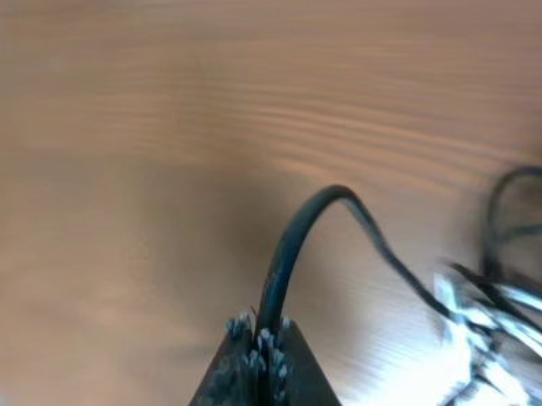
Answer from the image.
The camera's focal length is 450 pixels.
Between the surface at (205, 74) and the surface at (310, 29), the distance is 13.7 cm.
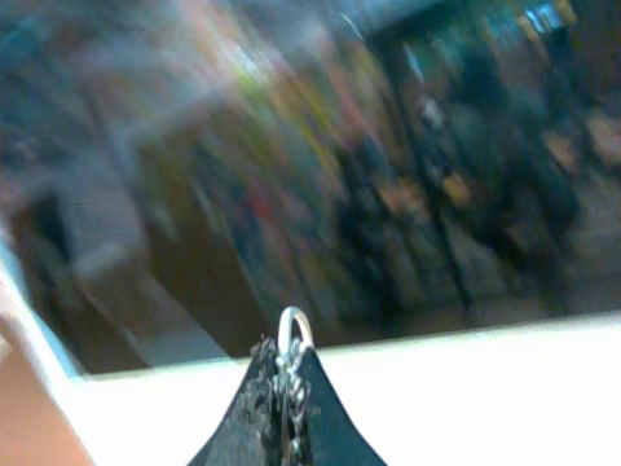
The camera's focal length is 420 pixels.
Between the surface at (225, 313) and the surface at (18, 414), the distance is 102.1 cm.
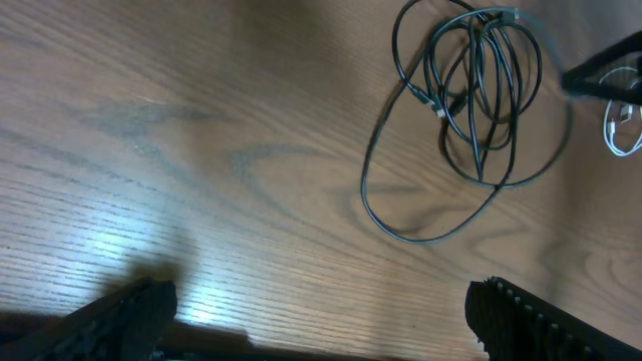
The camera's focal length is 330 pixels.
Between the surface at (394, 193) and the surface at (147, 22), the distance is 27.7 cm.
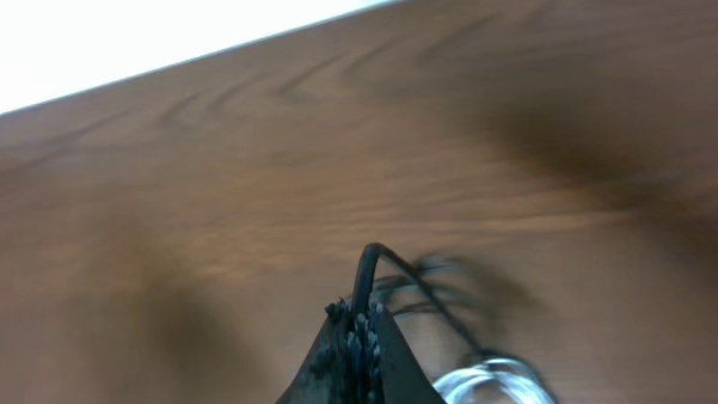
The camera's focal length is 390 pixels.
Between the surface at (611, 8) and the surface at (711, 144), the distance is 18.9 cm.
